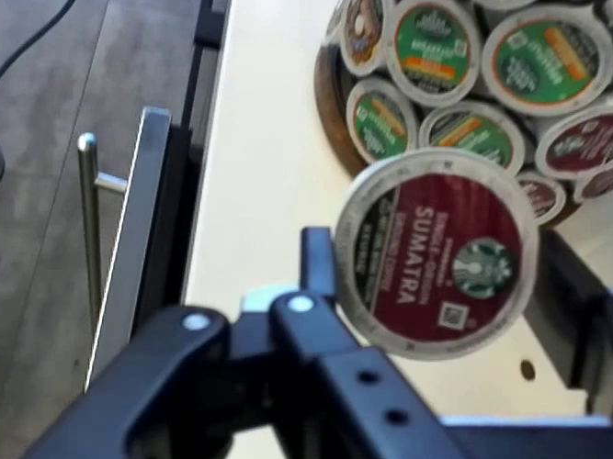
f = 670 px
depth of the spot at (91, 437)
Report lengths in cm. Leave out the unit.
9.1

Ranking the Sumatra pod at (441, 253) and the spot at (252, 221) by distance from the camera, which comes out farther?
spot at (252, 221)

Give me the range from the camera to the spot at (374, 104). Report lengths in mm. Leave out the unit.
349

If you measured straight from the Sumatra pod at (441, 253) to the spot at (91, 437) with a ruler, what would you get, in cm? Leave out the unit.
9.2

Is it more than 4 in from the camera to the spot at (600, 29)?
yes

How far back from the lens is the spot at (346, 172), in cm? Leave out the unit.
39.6

